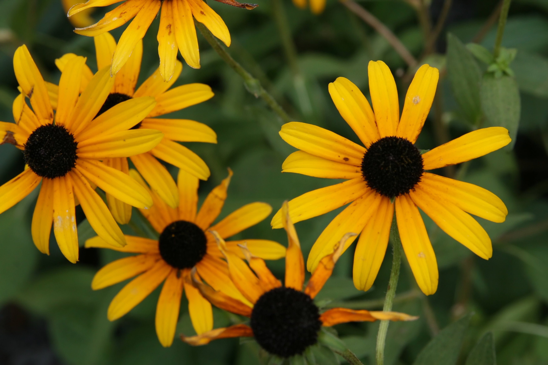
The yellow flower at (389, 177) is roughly 5.9 cm across.
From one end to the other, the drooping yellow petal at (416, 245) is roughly 2.4 cm.
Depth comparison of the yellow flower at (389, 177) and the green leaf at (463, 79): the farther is the green leaf.
